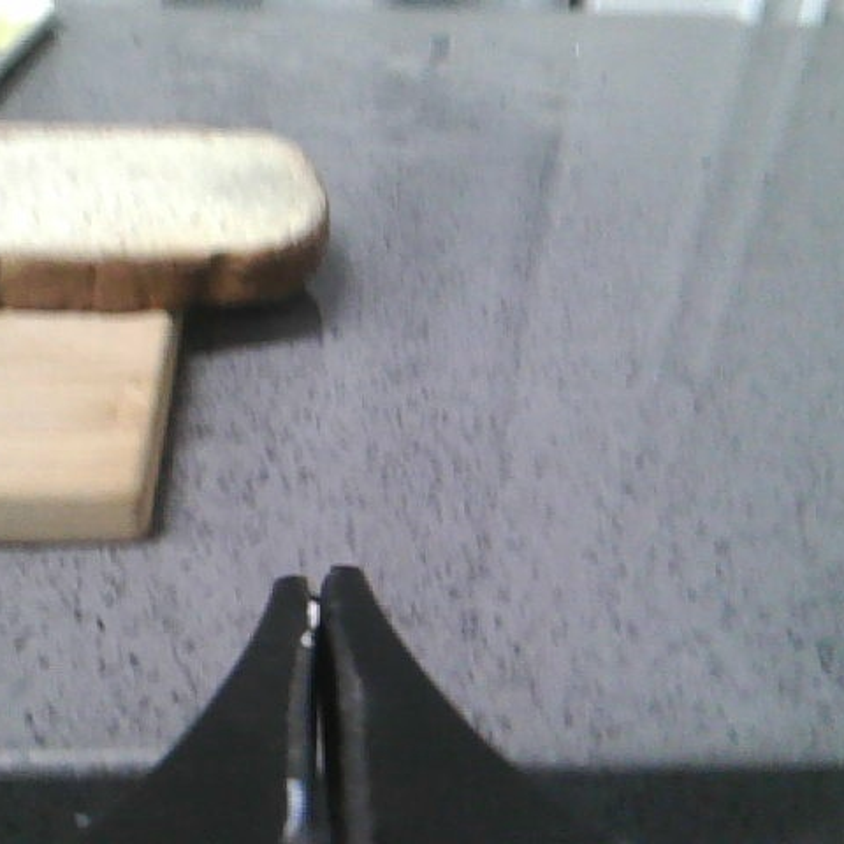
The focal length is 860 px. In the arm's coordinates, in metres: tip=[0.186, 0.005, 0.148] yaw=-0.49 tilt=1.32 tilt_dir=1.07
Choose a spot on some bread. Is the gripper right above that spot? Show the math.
Bread: pixel (13, 218)
Where the gripper would land: (335, 836)
Gap right in the picture ≈ -0.091 m
Gap up in the picture ≈ 0.169 m
Picture right, in the arm's axes = (cos(yaw), sin(yaw)) = (cos(-0.49), sin(-0.49)) = (0.882, -0.471)
Picture up, in the arm's axes = (-sin(yaw), cos(yaw)) = (0.471, 0.882)
Move = gap right × picture right + gap up × picture up = -0.091 × (0.882, -0.471) + 0.169 × (0.471, 0.882) = (-0.001, 0.192) m
Goal = tip + move = (0.186, 0.005) + (-0.001, 0.192) = (0.185, 0.197) m
Distance to move = √((-0.001)² + 0.192²) = 0.192 m
Lined up (within 0.02 m)? 0.192 ≥ 0.02, so no
